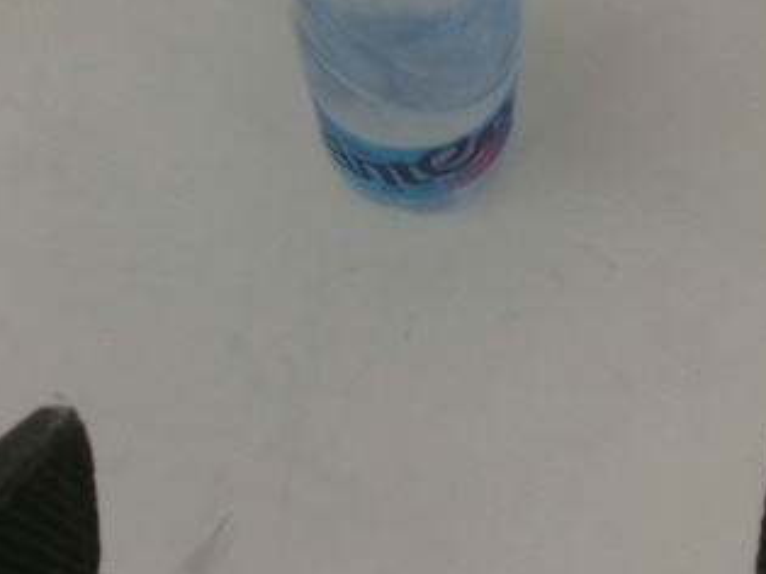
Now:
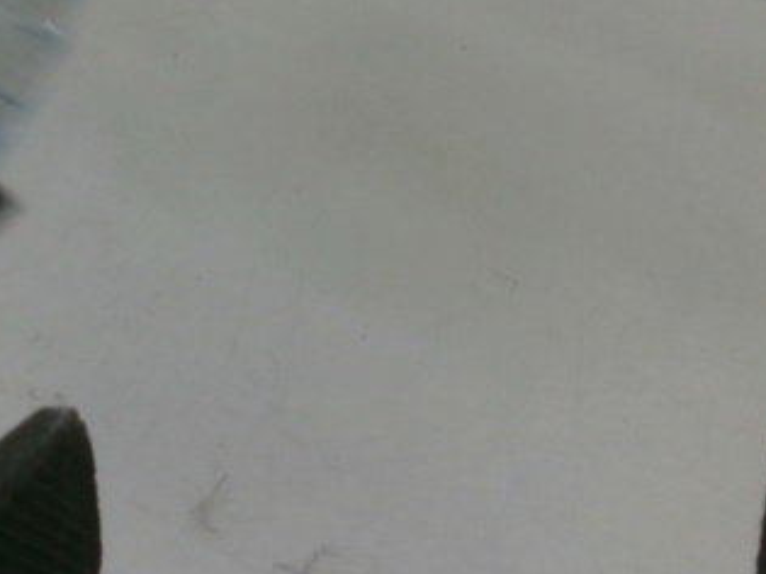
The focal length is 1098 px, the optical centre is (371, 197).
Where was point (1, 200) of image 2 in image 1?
moved
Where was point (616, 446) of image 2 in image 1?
[731, 483]
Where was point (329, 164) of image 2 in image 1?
hidden
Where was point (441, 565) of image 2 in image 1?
out of view
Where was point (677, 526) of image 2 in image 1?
out of view
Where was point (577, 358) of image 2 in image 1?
[678, 358]
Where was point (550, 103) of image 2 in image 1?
out of view
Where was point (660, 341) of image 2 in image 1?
out of view
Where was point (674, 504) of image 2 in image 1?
out of view
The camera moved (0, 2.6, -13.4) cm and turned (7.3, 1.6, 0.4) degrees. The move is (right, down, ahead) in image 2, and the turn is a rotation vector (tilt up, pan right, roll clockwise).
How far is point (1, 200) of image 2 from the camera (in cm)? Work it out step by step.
Same point in image 1: it moved, so can't triangulate
Depth by eye ≈ 35.8 cm
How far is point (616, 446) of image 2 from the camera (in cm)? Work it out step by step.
Same point in image 1: (731, 483)
Lens distortion: small
Corrected for the turn = (731, 483) rotated by (-7.3, -1.6, -0.4) degrees = (714, 632)
Shift in y = 632 - 446 = 186 px
Pixels from centre = 632 - 197 = 435 px
Depth = (focal length · move down - pixels from centre · move ahead) / shift = (1098 · 2.6 - 435 · (-13.4)) / 186 = (2854.8 - (-5829)) / 186 = 8683.8 / 186 = 46.7 cm
